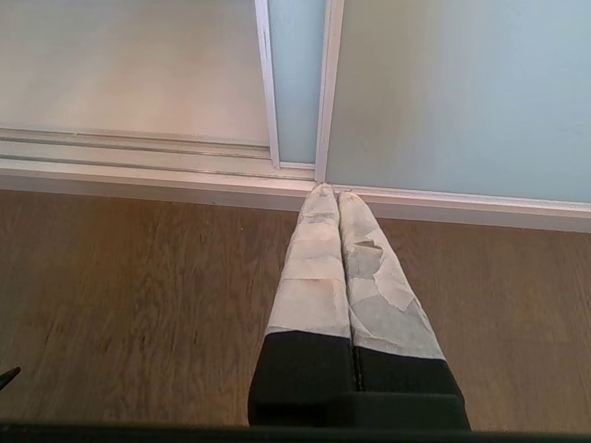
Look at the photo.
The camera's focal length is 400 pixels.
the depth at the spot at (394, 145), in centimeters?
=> Maybe 61.5 cm.
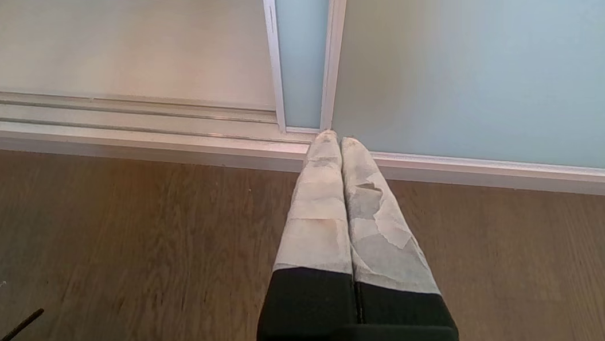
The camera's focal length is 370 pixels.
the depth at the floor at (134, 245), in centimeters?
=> Maybe 72.5 cm.
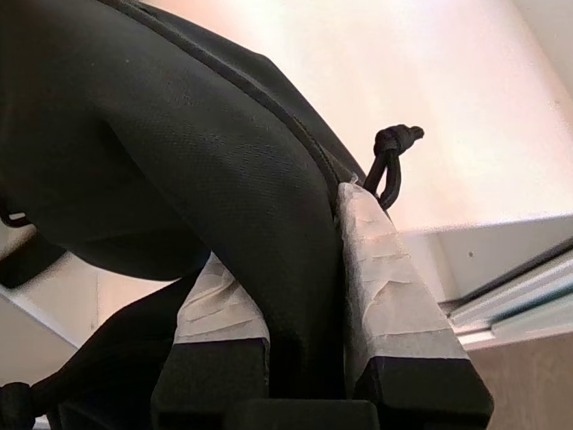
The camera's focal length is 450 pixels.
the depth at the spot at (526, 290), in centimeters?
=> Maybe 82.1 cm.
